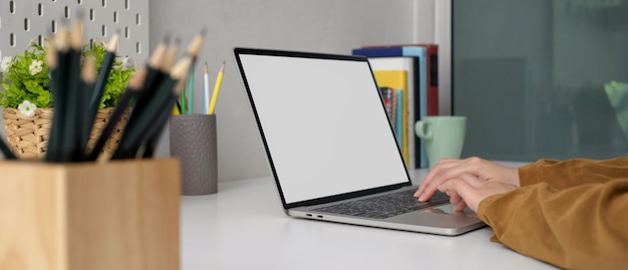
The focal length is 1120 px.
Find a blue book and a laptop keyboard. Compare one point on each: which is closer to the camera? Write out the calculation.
Blue book: pixel (418, 84), depth ≈ 201.4 cm
Laptop keyboard: pixel (384, 205), depth ≈ 138.4 cm
Compare the depths: 138.4 < 201.4
Answer: laptop keyboard
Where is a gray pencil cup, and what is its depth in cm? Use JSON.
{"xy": [196, 152], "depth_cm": 153.3}
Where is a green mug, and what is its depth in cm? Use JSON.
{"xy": [441, 137], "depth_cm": 190.1}
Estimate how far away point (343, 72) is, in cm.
158.5
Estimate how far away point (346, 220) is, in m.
1.298
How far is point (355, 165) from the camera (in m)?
1.515
